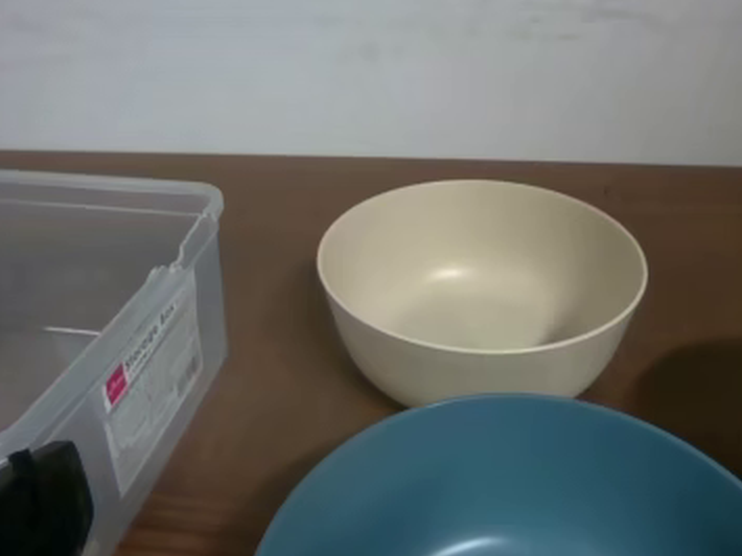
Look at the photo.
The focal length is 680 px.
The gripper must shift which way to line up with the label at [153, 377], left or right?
left
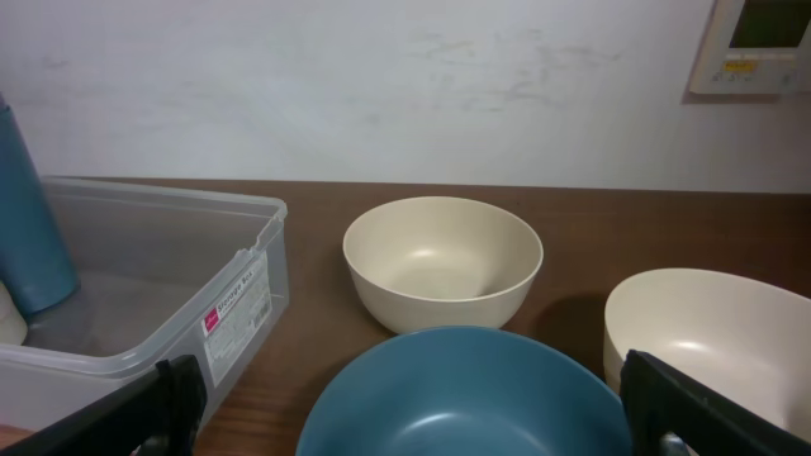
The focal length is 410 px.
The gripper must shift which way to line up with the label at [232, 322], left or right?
left
